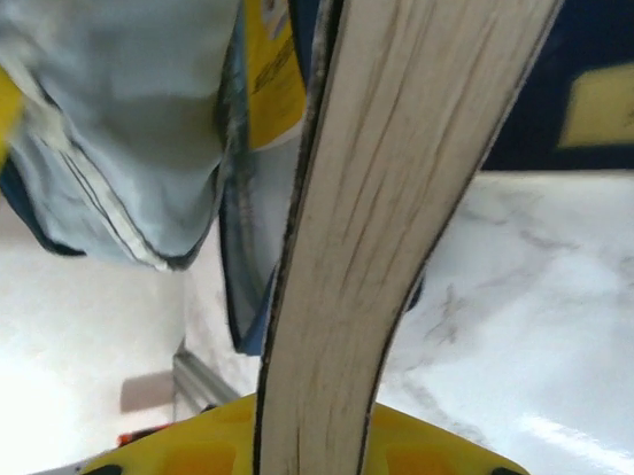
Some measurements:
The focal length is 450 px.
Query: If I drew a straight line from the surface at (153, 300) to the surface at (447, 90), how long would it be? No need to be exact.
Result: 833 mm
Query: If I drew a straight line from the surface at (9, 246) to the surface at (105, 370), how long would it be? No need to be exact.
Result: 257 mm
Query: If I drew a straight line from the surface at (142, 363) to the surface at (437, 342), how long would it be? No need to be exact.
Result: 670 mm
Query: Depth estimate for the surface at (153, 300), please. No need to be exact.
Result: Close to 806 mm.
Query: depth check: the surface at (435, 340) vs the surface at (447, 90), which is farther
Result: The surface at (435, 340) is deeper.
